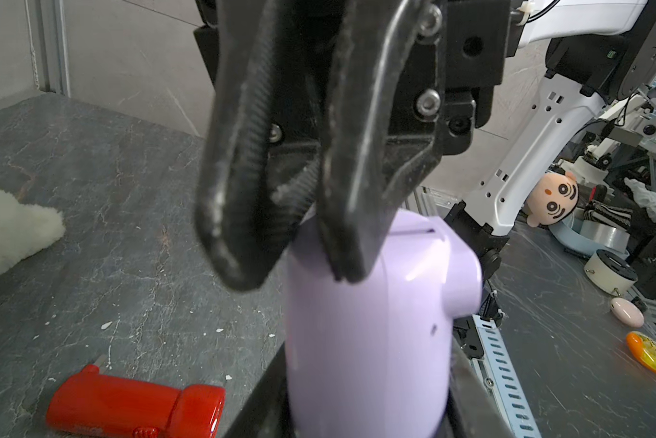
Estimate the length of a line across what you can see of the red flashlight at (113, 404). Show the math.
Actual span ≈ 12.4 cm
Opposite edges: (56, 393), (217, 424)
Span in the image = √((217 − 56)² + (424 − 393)²) = 164 px
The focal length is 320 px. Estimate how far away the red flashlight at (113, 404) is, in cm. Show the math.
Distance = focal length × actual span ÷ span in the image = 320 × 12.4 ÷ 164 = 24.2 cm
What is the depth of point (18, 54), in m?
0.58
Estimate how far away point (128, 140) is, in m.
0.58
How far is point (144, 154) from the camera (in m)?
0.56
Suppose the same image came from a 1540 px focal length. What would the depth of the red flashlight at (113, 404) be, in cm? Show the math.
Distance = focal length × actual span ÷ span in the image = 1540 × 12.4 ÷ 164 = 116.4 cm
